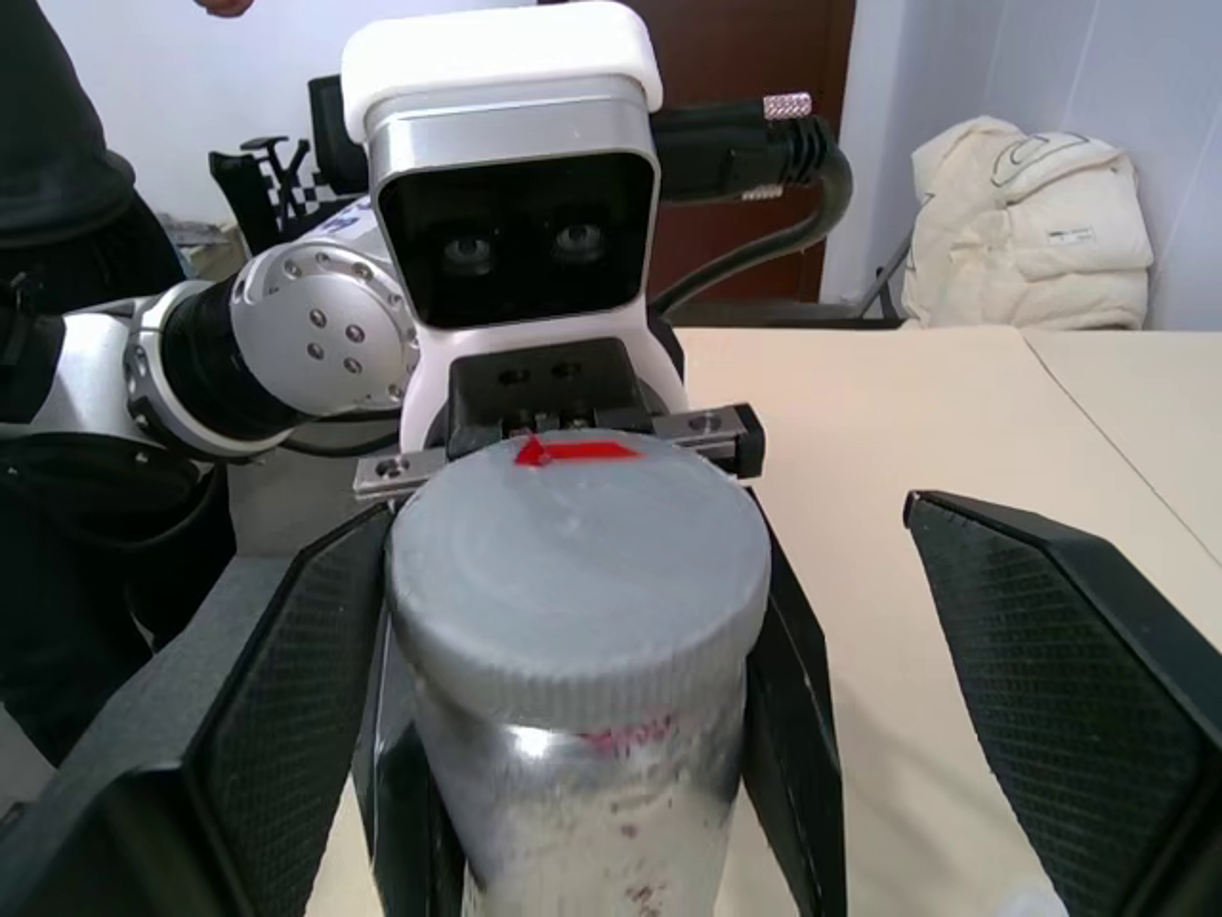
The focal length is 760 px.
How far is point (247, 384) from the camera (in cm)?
25.3
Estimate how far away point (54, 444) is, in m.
0.26
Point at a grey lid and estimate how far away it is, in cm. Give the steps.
Pixel: (569, 593)
Endpoints: (388, 579), (768, 579)
Apparent size = 768 - 388 = 380 px
Physical size ≈ 4.3 cm
Depth = focal length · physical size / apparent size = 760 · 4.3 / 380 = 8.6 cm
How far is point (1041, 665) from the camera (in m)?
0.07
